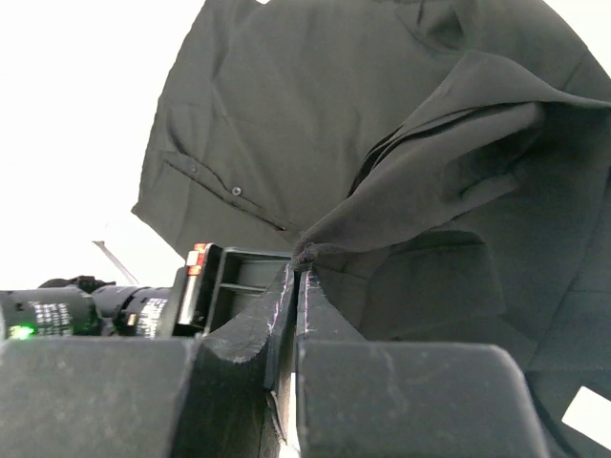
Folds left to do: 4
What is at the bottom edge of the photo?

It is a pair of dark gripper fingers.

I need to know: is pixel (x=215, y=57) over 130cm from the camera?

No

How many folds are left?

4 folds

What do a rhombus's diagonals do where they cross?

They bisect each other at right angles.

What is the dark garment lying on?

The garment is lying on a plain white surface.

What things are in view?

Dark garment, two grippers, white surface

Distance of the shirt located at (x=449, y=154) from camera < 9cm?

No

